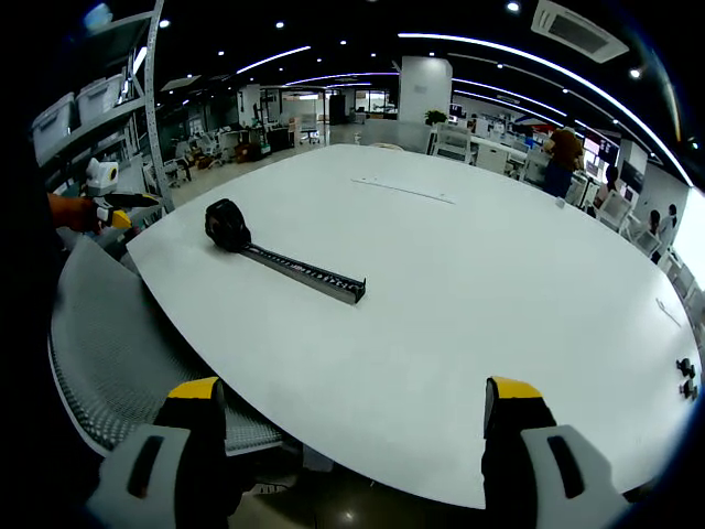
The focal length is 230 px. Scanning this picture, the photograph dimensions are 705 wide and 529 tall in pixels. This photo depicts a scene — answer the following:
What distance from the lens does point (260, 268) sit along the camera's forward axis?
1.110 ft

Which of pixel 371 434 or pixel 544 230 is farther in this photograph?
pixel 544 230

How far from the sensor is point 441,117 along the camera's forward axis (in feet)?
9.327

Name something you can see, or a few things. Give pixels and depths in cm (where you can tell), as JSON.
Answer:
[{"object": "grey mesh chair", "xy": [122, 365]}, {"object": "tape measure", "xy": [228, 224], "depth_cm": 34.1}]

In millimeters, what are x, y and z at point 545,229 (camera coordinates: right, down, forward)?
(531, -120, 484)

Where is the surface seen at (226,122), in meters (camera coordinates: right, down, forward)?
(-3.352, -3.876, 4.412)

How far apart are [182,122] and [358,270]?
6.555m

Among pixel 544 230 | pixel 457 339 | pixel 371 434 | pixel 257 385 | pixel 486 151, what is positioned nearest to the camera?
pixel 371 434

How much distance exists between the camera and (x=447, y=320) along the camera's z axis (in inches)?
10.53

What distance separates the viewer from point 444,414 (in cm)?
17.9

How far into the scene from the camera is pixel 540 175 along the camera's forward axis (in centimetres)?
216.0

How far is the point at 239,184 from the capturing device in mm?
670

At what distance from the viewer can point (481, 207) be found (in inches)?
21.36

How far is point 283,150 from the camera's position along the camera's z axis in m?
4.545

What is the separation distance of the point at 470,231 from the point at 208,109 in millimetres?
6704

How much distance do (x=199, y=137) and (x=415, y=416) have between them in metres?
5.978

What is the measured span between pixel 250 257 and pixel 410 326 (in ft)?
0.888

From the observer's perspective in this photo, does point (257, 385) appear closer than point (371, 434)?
No
